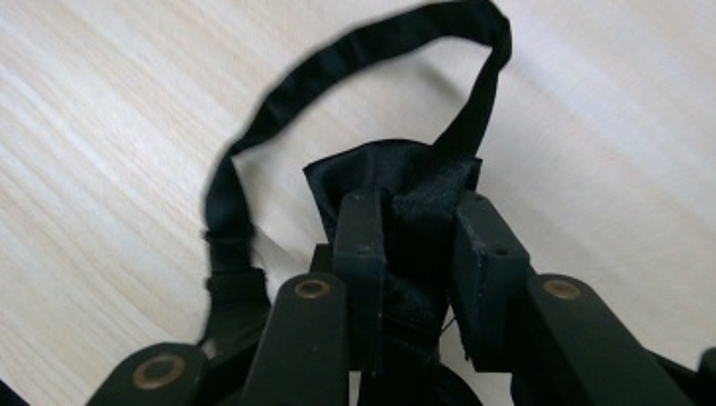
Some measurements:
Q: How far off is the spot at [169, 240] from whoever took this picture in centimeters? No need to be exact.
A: 14 cm
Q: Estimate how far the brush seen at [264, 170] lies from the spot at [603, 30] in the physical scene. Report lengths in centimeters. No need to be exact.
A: not visible
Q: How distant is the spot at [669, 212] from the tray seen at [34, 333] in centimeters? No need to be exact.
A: not in this picture
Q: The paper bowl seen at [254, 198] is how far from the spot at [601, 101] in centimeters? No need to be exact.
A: no paper bowl in this image
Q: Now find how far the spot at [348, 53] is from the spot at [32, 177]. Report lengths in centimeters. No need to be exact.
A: 11 cm
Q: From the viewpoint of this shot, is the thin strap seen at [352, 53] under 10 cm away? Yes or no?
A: no
